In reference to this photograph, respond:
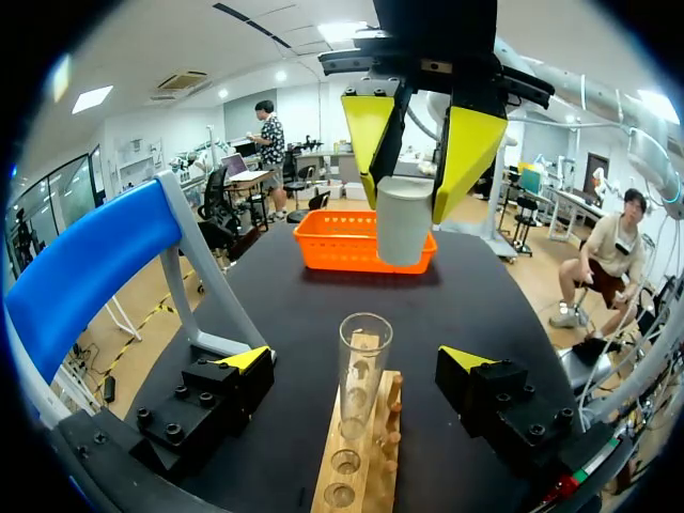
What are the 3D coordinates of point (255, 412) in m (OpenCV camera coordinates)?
(-0.121, 0.182, 0.223)

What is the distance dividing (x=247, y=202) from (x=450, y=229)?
2.440m

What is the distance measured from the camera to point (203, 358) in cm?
27.9

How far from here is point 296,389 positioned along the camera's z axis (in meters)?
0.258

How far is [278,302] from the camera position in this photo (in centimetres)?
40.3

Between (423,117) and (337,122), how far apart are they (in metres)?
1.904

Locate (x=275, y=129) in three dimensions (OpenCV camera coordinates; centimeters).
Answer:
(-86.5, -153.0, 208.6)

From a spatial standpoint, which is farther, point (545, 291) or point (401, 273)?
point (545, 291)

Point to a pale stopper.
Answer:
(404,220)

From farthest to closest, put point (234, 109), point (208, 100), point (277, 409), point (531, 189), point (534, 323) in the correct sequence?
point (234, 109), point (208, 100), point (531, 189), point (534, 323), point (277, 409)

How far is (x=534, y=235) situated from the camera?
264.3cm

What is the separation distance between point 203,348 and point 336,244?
0.315 m

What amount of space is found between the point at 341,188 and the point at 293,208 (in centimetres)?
85.2

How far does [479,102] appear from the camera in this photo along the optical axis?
0.261 ft

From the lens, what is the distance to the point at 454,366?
83mm

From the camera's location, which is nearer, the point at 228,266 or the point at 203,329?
the point at 203,329

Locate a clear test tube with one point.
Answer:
(362, 369)

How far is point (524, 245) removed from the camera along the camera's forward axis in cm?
207.3

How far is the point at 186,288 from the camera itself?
1652 millimetres
